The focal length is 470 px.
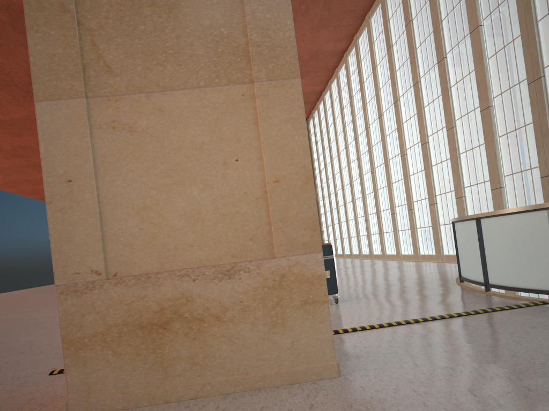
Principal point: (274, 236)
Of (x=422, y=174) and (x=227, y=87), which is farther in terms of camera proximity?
(x=422, y=174)

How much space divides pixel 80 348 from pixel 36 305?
24370mm

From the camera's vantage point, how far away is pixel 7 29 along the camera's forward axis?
2984cm

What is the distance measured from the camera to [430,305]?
31.9 feet

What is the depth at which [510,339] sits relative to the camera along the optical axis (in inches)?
244

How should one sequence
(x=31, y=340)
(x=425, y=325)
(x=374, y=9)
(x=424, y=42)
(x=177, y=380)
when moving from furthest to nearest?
(x=374, y=9), (x=424, y=42), (x=31, y=340), (x=425, y=325), (x=177, y=380)

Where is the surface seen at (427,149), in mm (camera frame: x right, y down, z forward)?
(8615, -4951, 26795)

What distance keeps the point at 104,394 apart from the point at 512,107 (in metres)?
19.0

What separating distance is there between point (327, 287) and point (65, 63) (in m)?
8.06

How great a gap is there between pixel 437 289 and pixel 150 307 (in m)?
8.78

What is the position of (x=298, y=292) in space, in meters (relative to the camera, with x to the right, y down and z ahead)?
(0.28, 0.65, 5.49)

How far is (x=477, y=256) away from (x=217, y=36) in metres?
8.08

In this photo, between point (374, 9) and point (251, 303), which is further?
point (374, 9)

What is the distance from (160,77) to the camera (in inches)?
215

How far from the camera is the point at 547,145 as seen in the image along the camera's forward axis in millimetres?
16970

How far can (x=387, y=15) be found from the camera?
3024 cm

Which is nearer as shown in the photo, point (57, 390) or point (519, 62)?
point (57, 390)

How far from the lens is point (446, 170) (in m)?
25.1

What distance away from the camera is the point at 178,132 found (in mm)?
5457

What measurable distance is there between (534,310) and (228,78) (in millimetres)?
6228

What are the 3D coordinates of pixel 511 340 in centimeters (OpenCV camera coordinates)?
(308, 135, 617)

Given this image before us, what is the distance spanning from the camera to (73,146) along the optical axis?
532 cm

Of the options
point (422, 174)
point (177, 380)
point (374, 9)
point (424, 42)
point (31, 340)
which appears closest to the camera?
point (177, 380)
